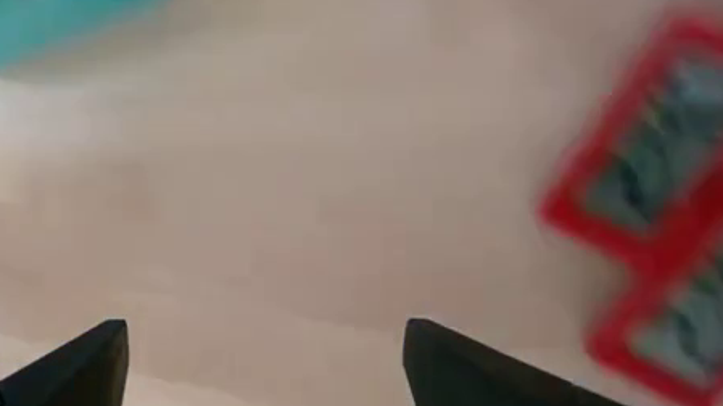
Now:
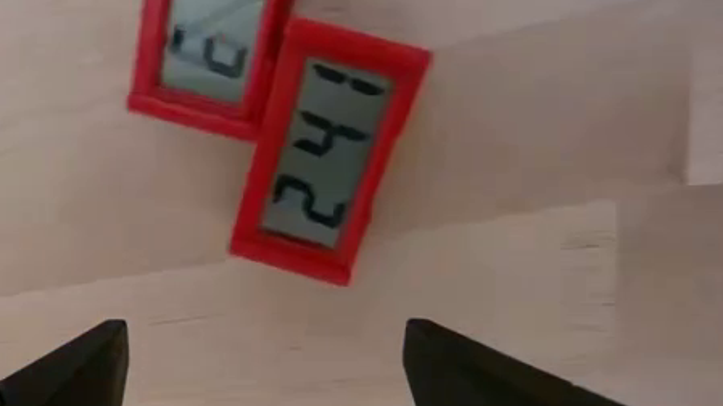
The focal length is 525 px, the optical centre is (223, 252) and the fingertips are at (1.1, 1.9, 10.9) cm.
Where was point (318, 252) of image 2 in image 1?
[685, 384]
